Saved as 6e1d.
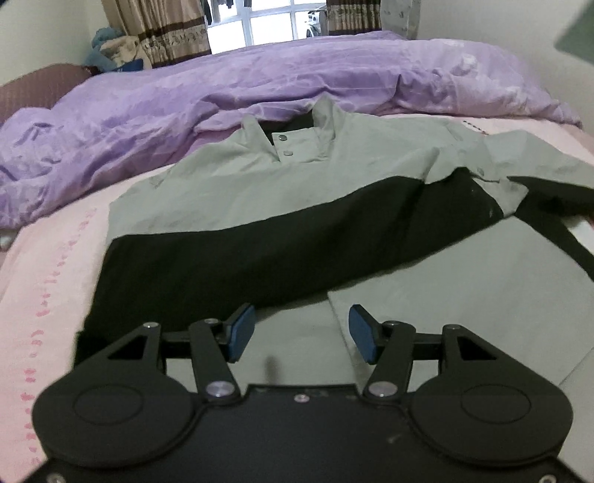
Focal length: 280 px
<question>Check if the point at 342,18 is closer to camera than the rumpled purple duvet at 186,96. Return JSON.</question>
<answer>{"estimate": false}</answer>
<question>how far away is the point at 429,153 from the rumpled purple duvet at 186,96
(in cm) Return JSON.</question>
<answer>{"estimate_cm": 52.1}</answer>
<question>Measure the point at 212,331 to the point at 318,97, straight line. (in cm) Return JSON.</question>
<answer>{"estimate_cm": 45.3}</answer>
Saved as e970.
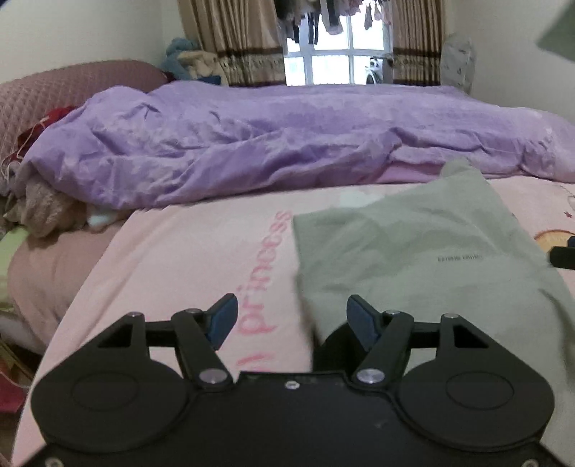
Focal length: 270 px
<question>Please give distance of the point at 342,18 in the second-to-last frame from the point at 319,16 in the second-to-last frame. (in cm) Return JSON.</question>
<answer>{"estimate_cm": 48.6}</answer>
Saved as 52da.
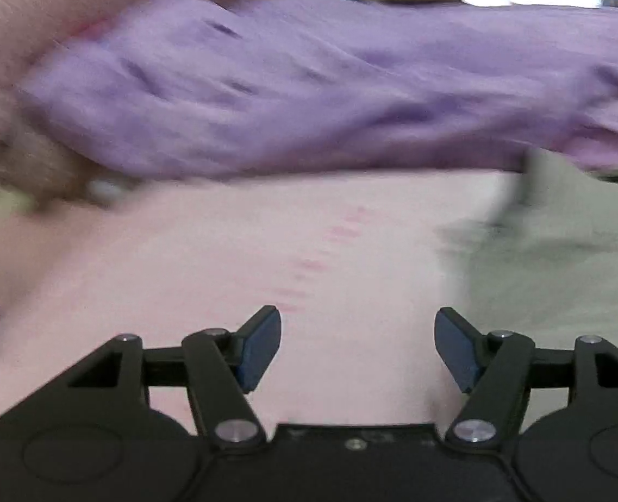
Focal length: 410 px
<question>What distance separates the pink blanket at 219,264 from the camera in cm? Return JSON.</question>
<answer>{"estimate_cm": 29.9}</answer>
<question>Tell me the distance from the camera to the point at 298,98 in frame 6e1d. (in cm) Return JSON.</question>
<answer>{"estimate_cm": 44.0}</answer>
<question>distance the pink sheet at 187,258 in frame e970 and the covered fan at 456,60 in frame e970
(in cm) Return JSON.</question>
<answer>{"estimate_cm": 263.5}</answer>
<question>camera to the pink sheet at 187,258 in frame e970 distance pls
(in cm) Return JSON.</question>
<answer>{"estimate_cm": 34.6}</answer>
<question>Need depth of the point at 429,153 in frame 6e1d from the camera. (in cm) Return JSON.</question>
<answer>{"estimate_cm": 30.0}</answer>
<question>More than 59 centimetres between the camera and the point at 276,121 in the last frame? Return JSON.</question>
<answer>{"estimate": false}</answer>
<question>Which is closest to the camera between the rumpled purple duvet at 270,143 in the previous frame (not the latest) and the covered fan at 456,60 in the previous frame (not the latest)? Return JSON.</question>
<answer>{"estimate": "rumpled purple duvet"}</answer>
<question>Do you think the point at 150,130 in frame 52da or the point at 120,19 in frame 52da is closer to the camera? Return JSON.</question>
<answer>{"estimate": "point at 150,130 in frame 52da"}</answer>
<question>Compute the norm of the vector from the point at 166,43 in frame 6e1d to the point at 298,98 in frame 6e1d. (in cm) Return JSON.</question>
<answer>{"estimate_cm": 192.8}</answer>
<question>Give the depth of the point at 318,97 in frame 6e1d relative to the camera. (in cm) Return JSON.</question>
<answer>{"estimate_cm": 44.1}</answer>
